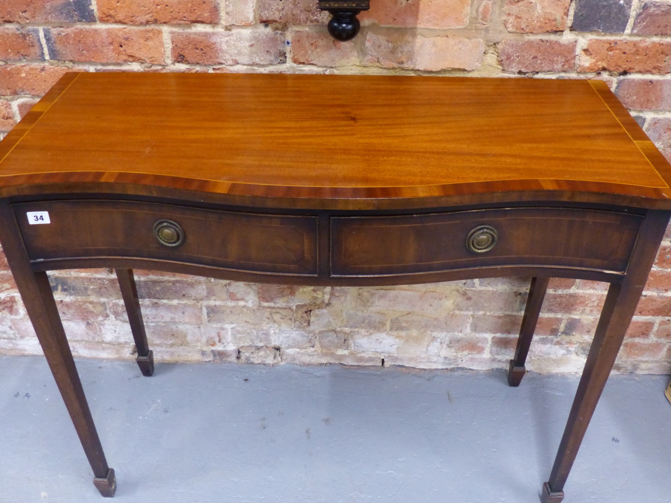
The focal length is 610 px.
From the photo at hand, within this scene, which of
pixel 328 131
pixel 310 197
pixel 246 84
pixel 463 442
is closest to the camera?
pixel 310 197

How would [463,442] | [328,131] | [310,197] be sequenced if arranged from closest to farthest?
[310,197]
[328,131]
[463,442]

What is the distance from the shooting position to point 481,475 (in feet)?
4.82

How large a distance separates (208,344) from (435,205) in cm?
106

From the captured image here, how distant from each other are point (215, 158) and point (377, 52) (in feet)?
1.79

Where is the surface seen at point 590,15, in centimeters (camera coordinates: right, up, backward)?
(53, 49, -127)

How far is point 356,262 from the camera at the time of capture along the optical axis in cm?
100

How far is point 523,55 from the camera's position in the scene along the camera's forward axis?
1.32 m

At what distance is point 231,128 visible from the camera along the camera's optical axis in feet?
3.48

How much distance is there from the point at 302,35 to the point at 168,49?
299mm

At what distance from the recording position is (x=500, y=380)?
5.69ft

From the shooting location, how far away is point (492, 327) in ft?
5.56

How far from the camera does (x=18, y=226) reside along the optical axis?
0.99 meters

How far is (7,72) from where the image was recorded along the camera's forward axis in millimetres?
1369

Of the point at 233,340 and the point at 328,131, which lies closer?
the point at 328,131

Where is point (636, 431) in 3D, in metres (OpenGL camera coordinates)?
(0.79, -0.47, -1.58)

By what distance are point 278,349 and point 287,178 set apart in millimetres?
936

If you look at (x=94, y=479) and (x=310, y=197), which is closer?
(x=310, y=197)

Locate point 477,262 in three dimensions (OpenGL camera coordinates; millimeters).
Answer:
(239, -18, -1021)

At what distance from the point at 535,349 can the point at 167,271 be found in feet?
3.70

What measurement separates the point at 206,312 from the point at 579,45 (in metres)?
1.14

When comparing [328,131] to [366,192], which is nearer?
[366,192]

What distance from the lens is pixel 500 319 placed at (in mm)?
1678
